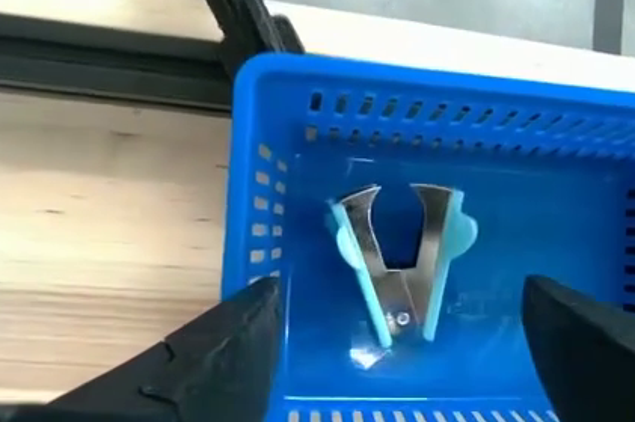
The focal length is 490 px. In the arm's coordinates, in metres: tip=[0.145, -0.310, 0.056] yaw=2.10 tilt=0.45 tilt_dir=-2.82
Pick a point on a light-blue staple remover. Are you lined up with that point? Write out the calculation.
Light-blue staple remover: at (398, 296)
Spot straight below the gripper: (377, 279)
Gap right in the image ≈ 0.007 m
Gap up in the image ≈ -0.006 m
Image right, in the arm's axes = (cos(yaw), sin(yaw)) = (cos(2.10), sin(2.10)) = (-0.505, 0.863)
Image up, in the arm's axes = (-sin(yaw), cos(yaw)) = (-0.863, -0.505)
Move = gap right · image right + gap up · image up = 0.007 · (-0.505, 0.863) + (-0.006) · (-0.863, -0.505) = (0.002, 0.009) m
New position = tip + move = (0.145, -0.310) + (0.002, 0.009) = (0.147, -0.301) m
Length of the move = √(0.002² + 0.009²) = 0.009 m
Lined up (within 0.02 m)? 0.009 < 0.02, so yes
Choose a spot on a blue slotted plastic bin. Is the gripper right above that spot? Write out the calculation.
Blue slotted plastic bin: at (628, 143)
Spot straight below the gripper: (377, 279)
Gap right in the image ≈ 0.080 m
Gap up in the image ≈ 0.044 m
Image right, in the arm's axes = (cos(yaw), sin(yaw)) = (cos(2.10), sin(2.10)) = (-0.505, 0.863)
Image up, in the arm's axes = (-sin(yaw), cos(yaw)) = (-0.863, -0.505)
Move = gap right · image right + gap up · image up = 0.080 · (-0.505, 0.863) + 0.044 · (-0.863, -0.505) = (-0.078, 0.047) m
New position = tip + move = (0.145, -0.310) + (-0.078, 0.047) = (0.067, -0.263) m
Length of the move = √((-0.078)² + 0.047²) = 0.091 m
Lined up (within 0.02 m)? 0.091 ≥ 0.02, so no
